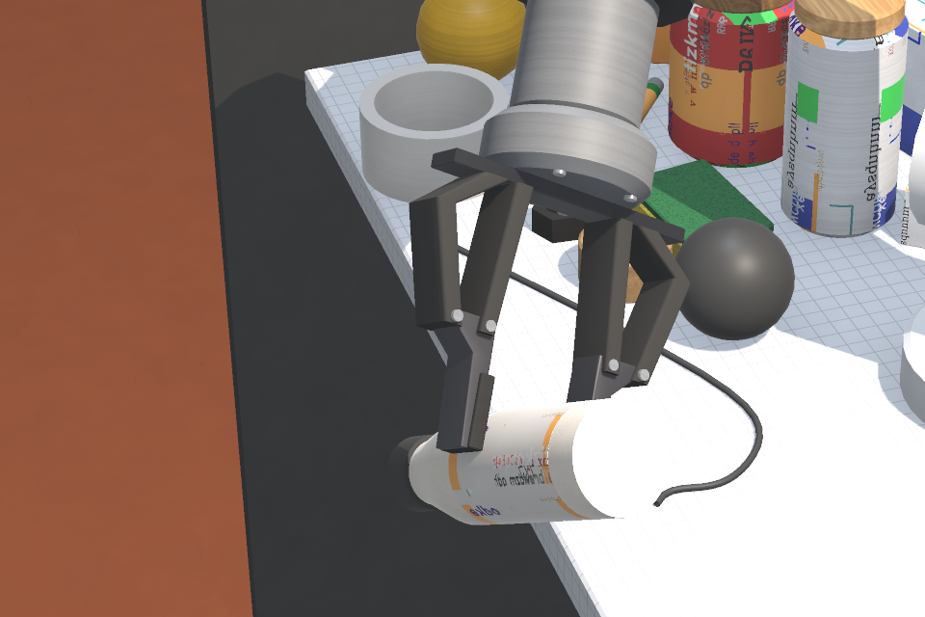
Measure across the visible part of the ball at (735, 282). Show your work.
Physical span ~ 7.0 cm
Edges: (731, 218), (740, 339)
Apparent span = sqrt((740 - 731)**2 + (339 - 218)**2) = 121 px
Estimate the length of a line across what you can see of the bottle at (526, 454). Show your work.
Physical span ~ 4.2 cm
Edges: (522, 407), (533, 522)
Apparent span = sqrt((533 - 522)**2 + (522 - 407)**2) = 116 px
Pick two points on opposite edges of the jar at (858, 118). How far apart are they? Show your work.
Physical span ~ 7.0 cm
Edges: (784, 115), (900, 120)
Apparent span = sqrt((900 - 784)**2 + (120 - 115)**2) = 116 px
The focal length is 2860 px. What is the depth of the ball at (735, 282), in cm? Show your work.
Distance from the camera = focal length * physical span / apparent span = 2860 * 7.0 / 121 = 165.5 cm
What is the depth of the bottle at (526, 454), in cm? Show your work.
Distance from the camera = focal length * physical span / apparent span = 2860 * 4.2 / 116 = 103.6 cm
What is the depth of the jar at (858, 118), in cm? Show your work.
Distance from the camera = focal length * physical span / apparent span = 2860 * 7.0 / 116 = 172.6 cm
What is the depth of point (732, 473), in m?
1.556
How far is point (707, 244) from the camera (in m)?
1.631
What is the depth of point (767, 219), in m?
1.728
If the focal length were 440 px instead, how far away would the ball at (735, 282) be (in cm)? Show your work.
Distance from the camera = focal length * physical span / apparent span = 440 * 7.0 / 121 = 25.5 cm
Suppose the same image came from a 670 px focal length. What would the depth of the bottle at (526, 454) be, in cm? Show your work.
Distance from the camera = focal length * physical span / apparent span = 670 * 4.2 / 116 = 24.3 cm
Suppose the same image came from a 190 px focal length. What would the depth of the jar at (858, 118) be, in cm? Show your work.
Distance from the camera = focal length * physical span / apparent span = 190 * 7.0 / 116 = 11.5 cm
